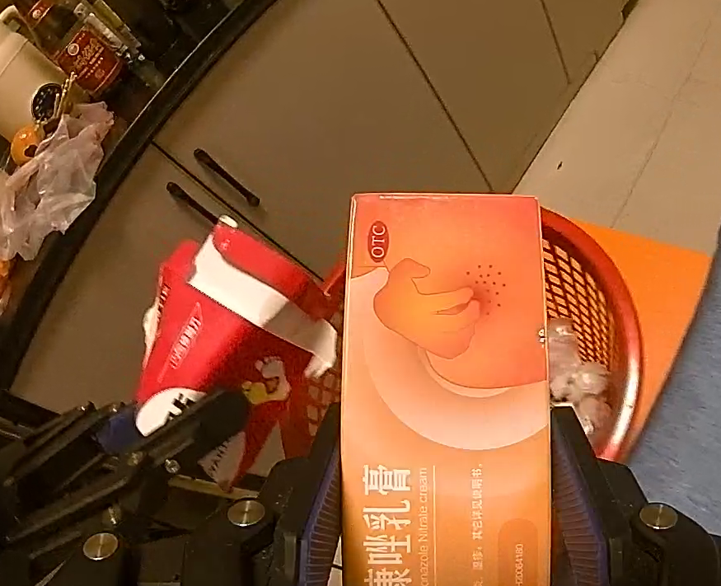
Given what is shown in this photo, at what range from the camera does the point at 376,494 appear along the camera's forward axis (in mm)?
100

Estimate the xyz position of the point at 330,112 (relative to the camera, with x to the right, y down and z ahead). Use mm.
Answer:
(-53, -275, 742)

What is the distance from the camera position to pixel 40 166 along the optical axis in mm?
500

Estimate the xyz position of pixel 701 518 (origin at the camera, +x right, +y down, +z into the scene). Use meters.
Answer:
(0.138, 0.097, 0.160)

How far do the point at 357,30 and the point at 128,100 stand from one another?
356 millimetres

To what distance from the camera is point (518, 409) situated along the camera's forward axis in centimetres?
10.3

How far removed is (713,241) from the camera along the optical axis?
855 millimetres

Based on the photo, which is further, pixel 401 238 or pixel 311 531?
pixel 401 238

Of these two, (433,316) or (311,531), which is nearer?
(311,531)

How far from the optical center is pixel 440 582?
92 mm

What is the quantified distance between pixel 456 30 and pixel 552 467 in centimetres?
91.0

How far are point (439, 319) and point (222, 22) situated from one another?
603 mm

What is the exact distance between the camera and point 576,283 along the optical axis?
266 millimetres

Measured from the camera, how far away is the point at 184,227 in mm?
663

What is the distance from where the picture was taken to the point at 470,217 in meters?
0.114

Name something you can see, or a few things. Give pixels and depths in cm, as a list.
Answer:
- orange medicine box (447, 400): 10.4 cm
- basket (610, 317): 22.9 cm

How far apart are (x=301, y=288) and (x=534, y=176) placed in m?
1.105

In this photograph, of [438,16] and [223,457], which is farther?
[438,16]
